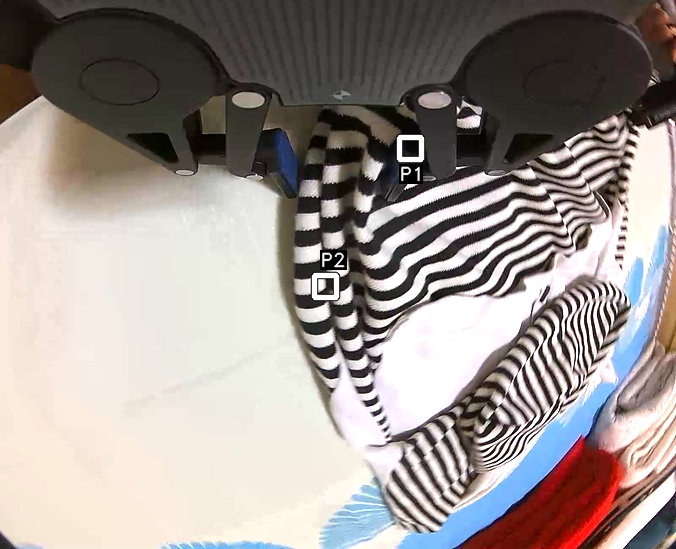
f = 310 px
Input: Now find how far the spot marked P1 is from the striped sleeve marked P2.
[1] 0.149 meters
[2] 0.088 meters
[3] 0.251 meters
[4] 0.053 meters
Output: 2
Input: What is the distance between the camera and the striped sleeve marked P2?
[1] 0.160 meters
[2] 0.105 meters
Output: 1
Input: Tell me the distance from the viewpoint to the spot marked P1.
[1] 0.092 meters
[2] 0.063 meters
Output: 1
